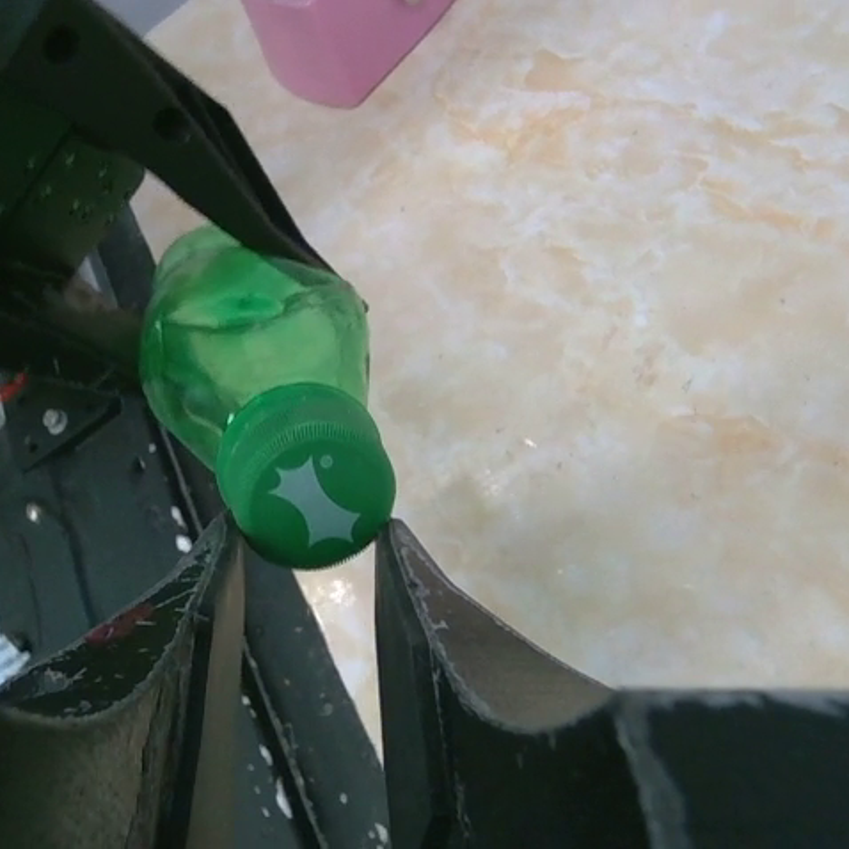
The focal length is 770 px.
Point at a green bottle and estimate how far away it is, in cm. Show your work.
Pixel: (258, 333)
Edge pixels: (156, 415), (366, 379)
Span in the image = √((366 − 156)² + (415 − 379)²) = 213 px
Actual span ≈ 4.9 cm
Depth = focal length × actual span ÷ span in the image = 770 × 4.9 ÷ 213 = 17.7 cm
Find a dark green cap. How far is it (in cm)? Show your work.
Pixel: (304, 466)
Edge pixels: (272, 389), (339, 561)
Span in the image = √((339 − 272)² + (561 − 389)²) = 185 px
Actual span ≈ 3.3 cm
Depth = focal length × actual span ÷ span in the image = 770 × 3.3 ÷ 185 = 13.7 cm
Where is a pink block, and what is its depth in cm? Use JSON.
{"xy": [336, 39], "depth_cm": 43.2}
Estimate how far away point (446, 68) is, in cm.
44.3
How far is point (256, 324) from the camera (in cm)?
16.8
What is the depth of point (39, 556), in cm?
39.5
